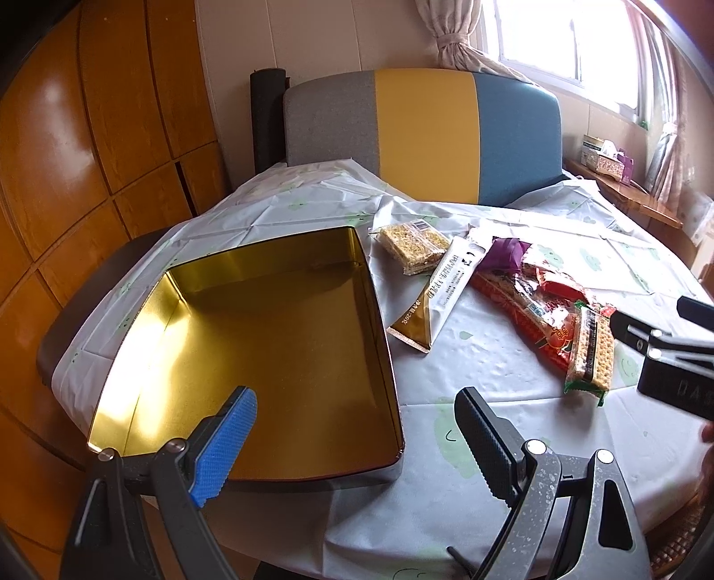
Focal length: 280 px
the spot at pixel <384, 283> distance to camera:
317 millimetres.
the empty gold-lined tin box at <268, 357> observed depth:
254 millimetres.
